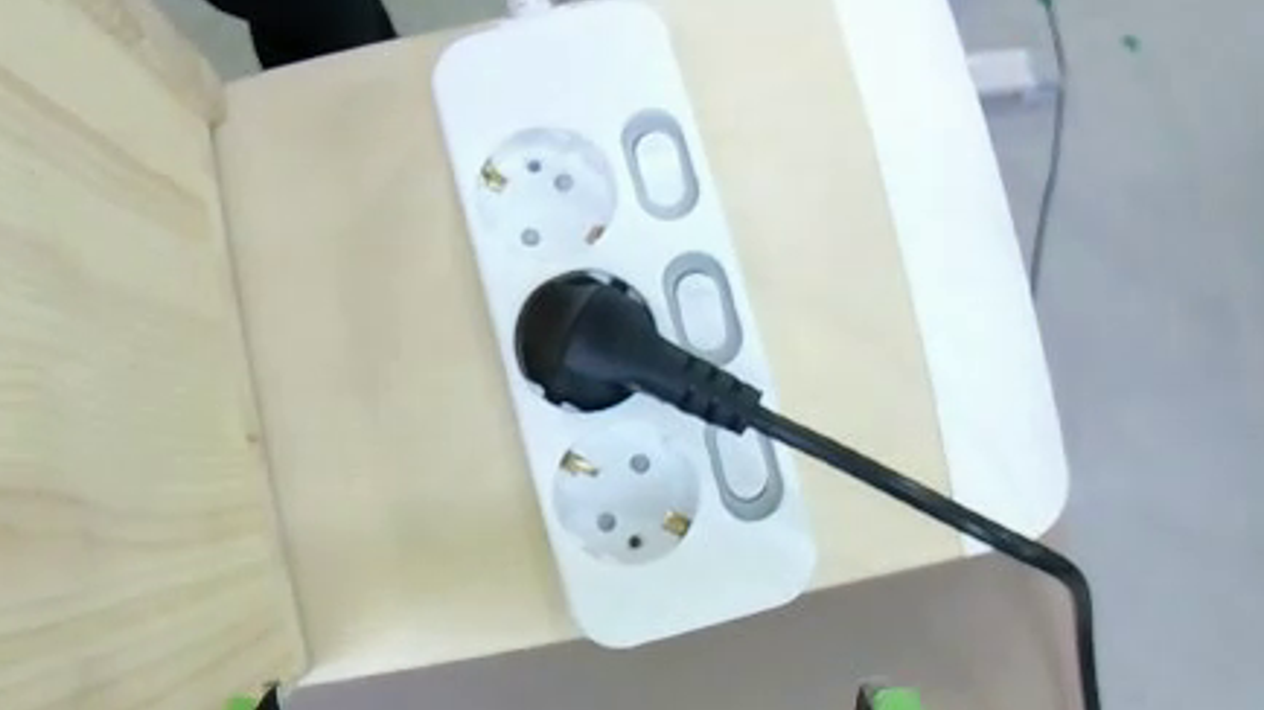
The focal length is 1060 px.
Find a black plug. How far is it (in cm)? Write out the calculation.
Pixel: (589, 347)
Edge pixels: (517, 323), (737, 378)
Apparent size = sqrt((737 - 517)^2 + (378 - 323)^2) = 227 px
Real size ≈ 5.9 cm
Distance from the camera = focal length * real size / apparent size = 1060 * 5.9 / 227 = 27.6 cm
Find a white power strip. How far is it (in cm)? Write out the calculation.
Pixel: (674, 516)
Edge pixels: (541, 11), (703, 625)
Apparent size = sqrt((703 - 541)^2 + (625 - 11)^2) = 635 px
Real size ≈ 17.8 cm
Distance from the camera = focal length * real size / apparent size = 1060 * 17.8 / 635 = 29.7 cm
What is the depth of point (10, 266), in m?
0.178
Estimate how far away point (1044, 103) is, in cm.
132.3
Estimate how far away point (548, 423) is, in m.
0.281
